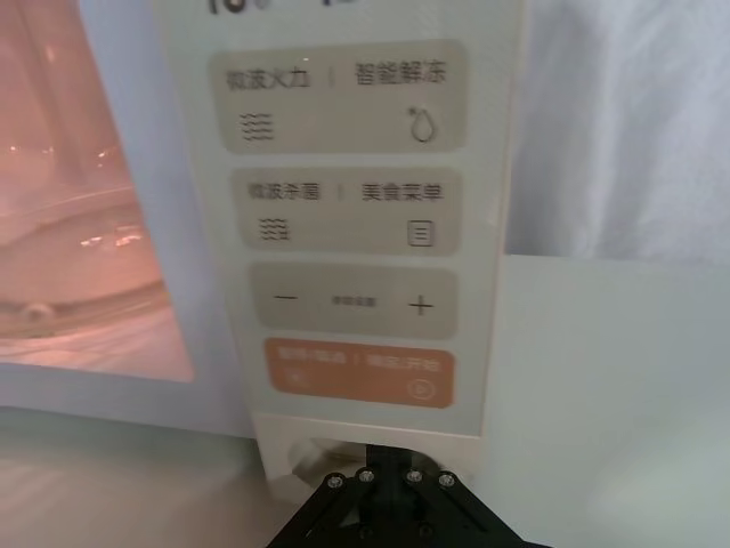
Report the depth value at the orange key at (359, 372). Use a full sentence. Seen from the camera, the orange key at (359, 372) lies at a depth of 13.7 cm.
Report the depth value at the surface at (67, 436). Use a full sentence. Seen from the camera, the surface at (67, 436) lies at a depth of 23.3 cm.
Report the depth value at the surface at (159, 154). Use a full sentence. Seen from the camera, the surface at (159, 154) lies at a depth of 11.5 cm.
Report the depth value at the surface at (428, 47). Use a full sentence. Seen from the camera, the surface at (428, 47) lies at a depth of 9.0 cm.
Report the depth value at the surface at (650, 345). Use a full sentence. Seen from the camera, the surface at (650, 345) lies at a depth of 27.5 cm.
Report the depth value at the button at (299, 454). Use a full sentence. Seen from the camera, the button at (299, 454) lies at a depth of 16.4 cm.
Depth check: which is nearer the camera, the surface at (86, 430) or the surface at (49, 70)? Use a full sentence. Between the surface at (86, 430) and the surface at (49, 70), the lens is nearest to the surface at (86, 430).
